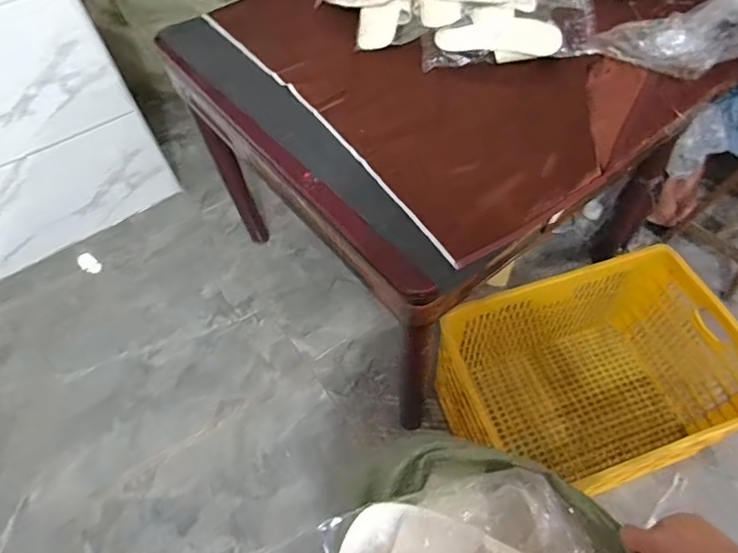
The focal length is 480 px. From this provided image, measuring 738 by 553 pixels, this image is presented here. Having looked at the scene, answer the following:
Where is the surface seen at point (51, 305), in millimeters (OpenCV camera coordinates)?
(-1111, 103, 1767)

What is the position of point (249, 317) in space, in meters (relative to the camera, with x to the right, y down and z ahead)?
(-0.404, 0.140, 1.671)

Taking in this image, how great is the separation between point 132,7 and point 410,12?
1562 mm

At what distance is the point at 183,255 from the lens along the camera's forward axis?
71.71 inches

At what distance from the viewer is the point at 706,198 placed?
193.0 cm

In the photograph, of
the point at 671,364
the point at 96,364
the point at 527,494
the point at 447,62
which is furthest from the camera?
the point at 96,364

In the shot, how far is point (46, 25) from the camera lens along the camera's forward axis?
58.34 inches

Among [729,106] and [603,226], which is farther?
[603,226]

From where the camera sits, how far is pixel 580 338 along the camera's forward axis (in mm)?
1555

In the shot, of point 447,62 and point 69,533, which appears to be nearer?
point 447,62

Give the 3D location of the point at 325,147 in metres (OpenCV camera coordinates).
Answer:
(-0.085, -0.261, 0.978)

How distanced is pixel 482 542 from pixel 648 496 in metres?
1.075

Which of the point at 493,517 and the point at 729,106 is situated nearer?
the point at 493,517

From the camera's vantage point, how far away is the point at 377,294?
0.877m

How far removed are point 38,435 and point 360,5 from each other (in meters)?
1.482

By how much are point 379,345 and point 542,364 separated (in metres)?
0.535

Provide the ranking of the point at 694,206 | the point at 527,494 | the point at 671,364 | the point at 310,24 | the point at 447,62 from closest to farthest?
the point at 527,494 < the point at 447,62 < the point at 310,24 < the point at 671,364 < the point at 694,206

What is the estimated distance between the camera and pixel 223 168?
1.586 meters

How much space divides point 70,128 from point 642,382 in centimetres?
208.0

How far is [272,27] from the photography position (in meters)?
1.238

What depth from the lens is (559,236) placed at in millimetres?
1873

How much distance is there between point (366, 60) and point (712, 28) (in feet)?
2.804

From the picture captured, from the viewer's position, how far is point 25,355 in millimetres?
1562
